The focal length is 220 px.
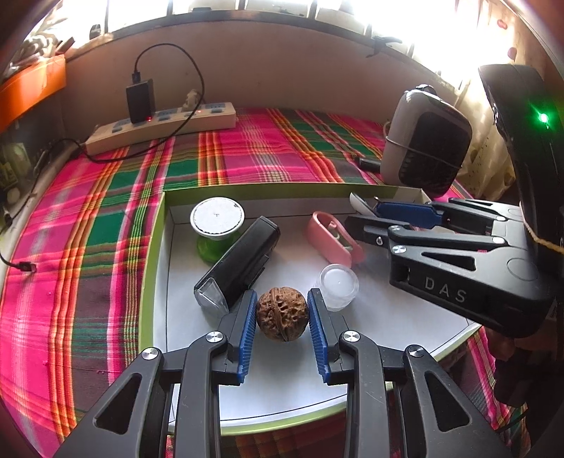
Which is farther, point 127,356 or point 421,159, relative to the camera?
point 421,159

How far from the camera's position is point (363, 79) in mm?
371

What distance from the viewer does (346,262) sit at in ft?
0.474

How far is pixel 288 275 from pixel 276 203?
0.057 meters

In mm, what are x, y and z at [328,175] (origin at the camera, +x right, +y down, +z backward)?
(54, -74, -239)

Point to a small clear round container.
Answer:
[338,285]

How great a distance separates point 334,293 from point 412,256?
5.4 cm

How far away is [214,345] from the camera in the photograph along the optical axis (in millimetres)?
72

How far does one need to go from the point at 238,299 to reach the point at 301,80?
0.444 metres

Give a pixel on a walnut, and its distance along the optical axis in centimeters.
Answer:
(282,313), 10.3 centimeters

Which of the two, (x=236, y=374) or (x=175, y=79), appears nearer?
(x=236, y=374)

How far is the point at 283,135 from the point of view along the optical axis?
299 mm

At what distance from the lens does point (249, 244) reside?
0.125 meters

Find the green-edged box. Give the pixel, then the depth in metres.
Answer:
(152, 247), 0.108 metres

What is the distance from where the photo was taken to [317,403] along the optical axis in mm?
94

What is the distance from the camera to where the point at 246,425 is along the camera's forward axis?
0.075 m

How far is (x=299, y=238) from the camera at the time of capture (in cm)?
16.8

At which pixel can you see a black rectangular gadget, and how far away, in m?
[240, 262], 0.117 m

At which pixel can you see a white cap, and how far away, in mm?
(217, 220), 126 mm

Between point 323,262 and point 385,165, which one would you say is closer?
point 323,262

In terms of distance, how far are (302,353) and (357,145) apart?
0.328 meters

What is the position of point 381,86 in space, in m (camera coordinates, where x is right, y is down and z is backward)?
(0.242, -0.372, -0.389)
